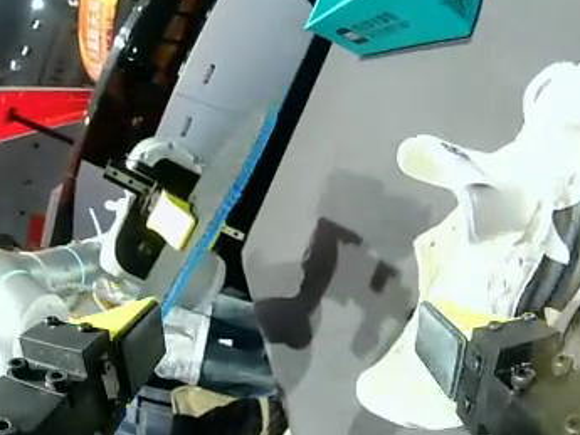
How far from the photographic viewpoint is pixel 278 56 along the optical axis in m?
2.40

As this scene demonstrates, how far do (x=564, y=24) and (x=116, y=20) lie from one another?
5786 millimetres

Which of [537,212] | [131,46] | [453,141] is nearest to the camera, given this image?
[537,212]

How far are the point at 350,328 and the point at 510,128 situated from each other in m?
0.31

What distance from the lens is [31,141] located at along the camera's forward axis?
4.79 metres

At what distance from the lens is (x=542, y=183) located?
15.8 centimetres

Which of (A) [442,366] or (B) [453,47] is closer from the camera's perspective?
(A) [442,366]

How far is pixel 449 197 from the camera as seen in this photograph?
358mm

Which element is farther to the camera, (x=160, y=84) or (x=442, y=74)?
(x=160, y=84)

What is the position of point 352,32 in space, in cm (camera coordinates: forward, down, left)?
(56.6, -32.6, -11.2)

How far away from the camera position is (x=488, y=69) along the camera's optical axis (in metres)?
0.34

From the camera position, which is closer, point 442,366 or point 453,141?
point 442,366

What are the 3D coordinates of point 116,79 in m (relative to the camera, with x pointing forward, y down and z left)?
(2.289, -0.996, 1.299)

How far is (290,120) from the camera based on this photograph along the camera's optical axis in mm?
2588

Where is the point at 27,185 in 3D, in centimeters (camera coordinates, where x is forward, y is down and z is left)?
(498.4, -41.5, 456.9)

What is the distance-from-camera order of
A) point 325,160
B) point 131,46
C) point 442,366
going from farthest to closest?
1. point 131,46
2. point 325,160
3. point 442,366

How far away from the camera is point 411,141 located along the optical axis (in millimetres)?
162

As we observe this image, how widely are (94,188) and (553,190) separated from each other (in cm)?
276.9

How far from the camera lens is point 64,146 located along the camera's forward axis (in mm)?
5101

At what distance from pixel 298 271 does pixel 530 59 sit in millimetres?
518

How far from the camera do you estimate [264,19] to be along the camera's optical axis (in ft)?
7.53

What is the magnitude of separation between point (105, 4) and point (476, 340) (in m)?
6.07

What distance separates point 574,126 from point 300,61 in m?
2.54
